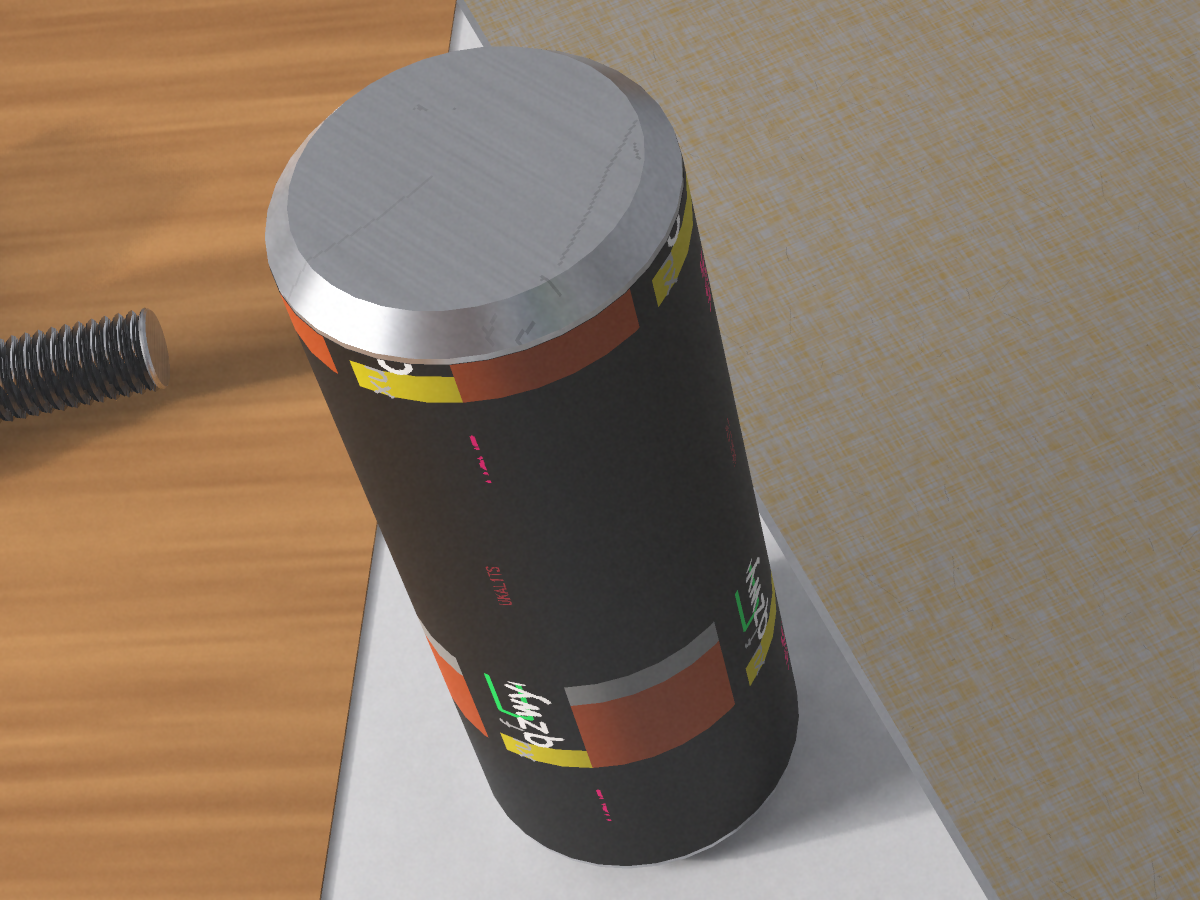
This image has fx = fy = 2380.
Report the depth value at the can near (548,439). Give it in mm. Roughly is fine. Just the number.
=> 292
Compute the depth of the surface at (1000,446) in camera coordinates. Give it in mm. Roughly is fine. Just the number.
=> 1603
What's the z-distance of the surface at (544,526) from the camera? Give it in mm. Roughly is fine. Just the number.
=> 305
